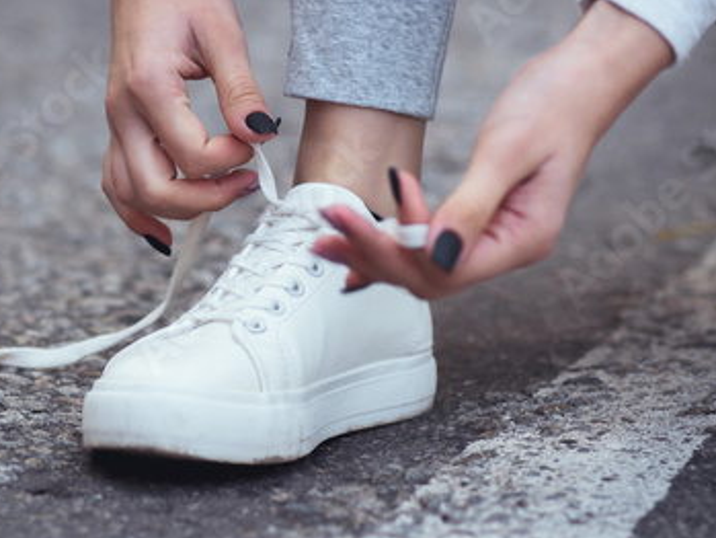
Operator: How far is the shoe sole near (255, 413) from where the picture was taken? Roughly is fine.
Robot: Roughly 772 mm from the viewpoint.
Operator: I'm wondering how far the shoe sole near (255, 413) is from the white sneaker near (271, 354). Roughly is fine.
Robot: roughly 37 mm
